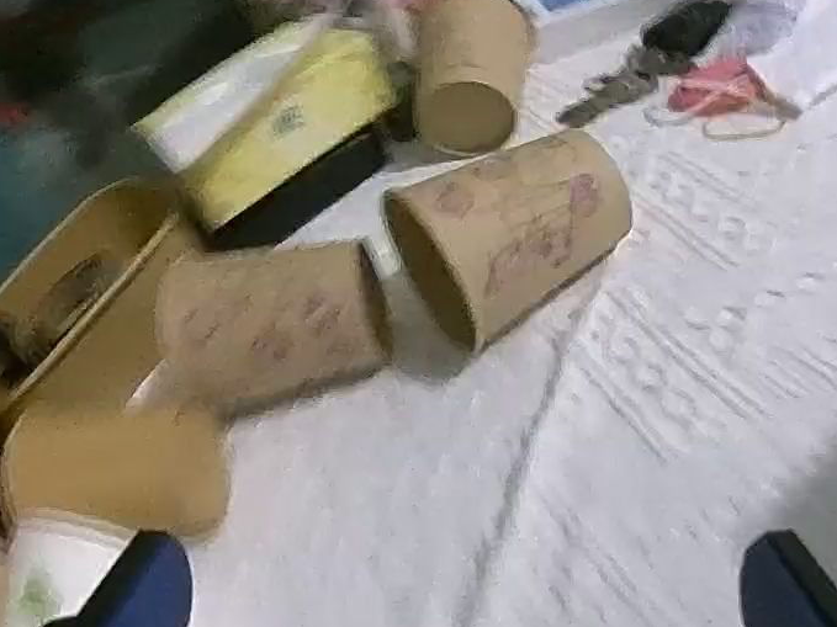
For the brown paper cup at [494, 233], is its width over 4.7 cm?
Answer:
Yes.
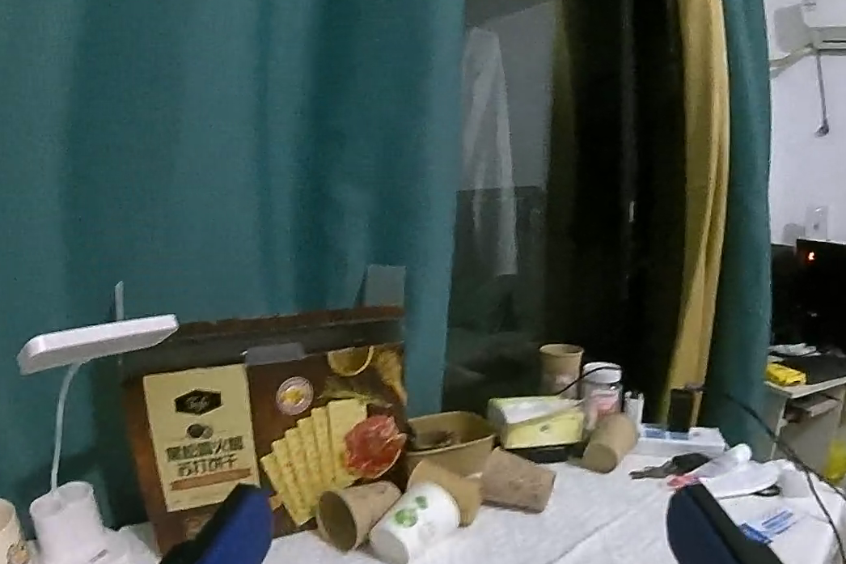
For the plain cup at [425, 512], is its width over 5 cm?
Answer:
Yes.
